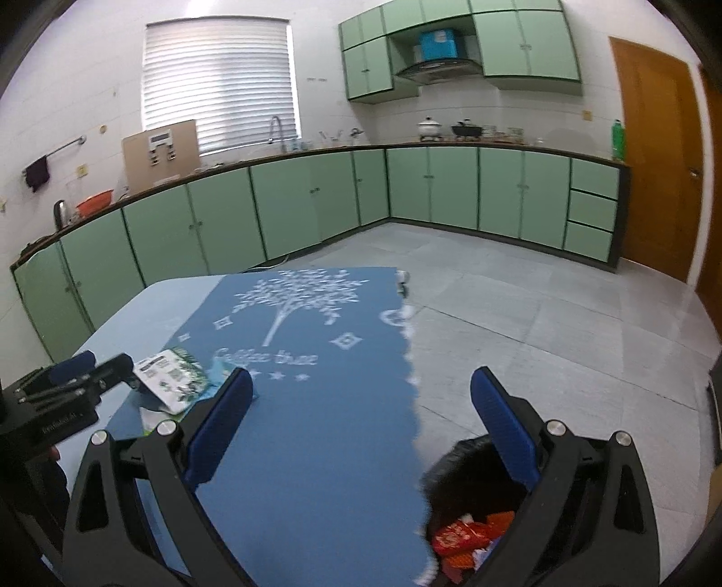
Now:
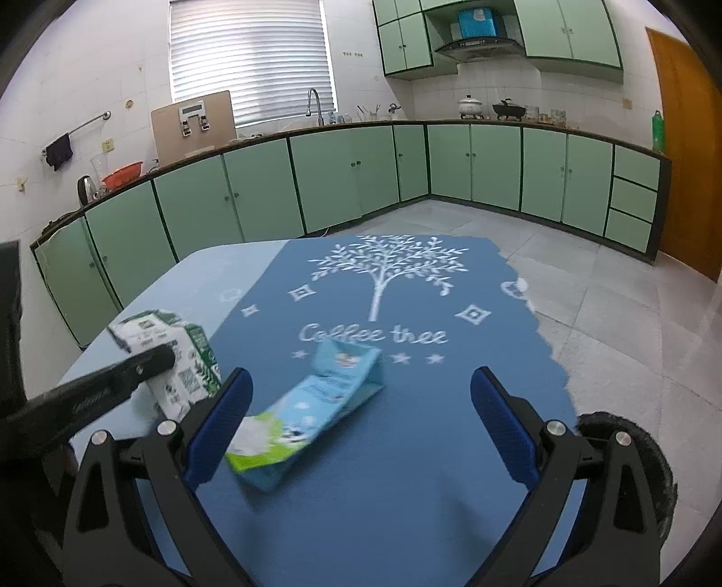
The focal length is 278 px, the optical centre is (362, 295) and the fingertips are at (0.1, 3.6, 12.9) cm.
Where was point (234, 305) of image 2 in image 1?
[174, 332]
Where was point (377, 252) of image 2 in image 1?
[290, 286]
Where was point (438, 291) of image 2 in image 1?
[324, 321]
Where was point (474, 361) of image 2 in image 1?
[334, 380]
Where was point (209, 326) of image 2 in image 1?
[152, 350]
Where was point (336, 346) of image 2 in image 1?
[223, 365]
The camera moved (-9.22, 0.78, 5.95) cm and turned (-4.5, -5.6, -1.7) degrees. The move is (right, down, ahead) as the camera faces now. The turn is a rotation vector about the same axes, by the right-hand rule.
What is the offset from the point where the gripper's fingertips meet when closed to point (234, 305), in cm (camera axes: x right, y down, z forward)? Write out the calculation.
In image 1: (174, 332)
Lens distortion: too large to triangulate
Depth by eye ≈ 31.2 cm
Right of the camera ≈ -15.5 cm
Down from the camera ≈ 1.1 cm
From the fingertips = (right, down, depth) - fingertips = (-15.5, 1.1, 31.2) - (0.1, 3.6, 12.9) = (-15.6, -2.5, 18.3) cm
Is that point where the fingertips would close? no
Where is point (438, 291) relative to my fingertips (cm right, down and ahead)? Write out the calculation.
In image 1: (324, 321)
Lens distortion: small
With the camera's turn undone = (324, 321) rotated by (4.5, 5.6, 1.7) degrees = (351, 298)
Shift in x = 351 - 438 = -87 px
Pixels from centre = 351 - 362 = -11 px
Depth = (focal length × move right - pixels from centre × move ahead) / shift = (278 × (-9.22) - (-11) × 5.95) / (-87) = (-2563.16 - (-65.45)) / (-87) = -2497.71 / (-87) = 28.7 cm
Right of the camera ≈ 8.1 cm
Down from the camera ≈ -0.4 cm
From the fingertips = (right, down, depth) - fingertips = (8.1, -0.4, 28.7) - (0.1, 3.6, 12.9) = (8.0, -4.0, 15.8) cm
Is that point where the fingertips would close? no
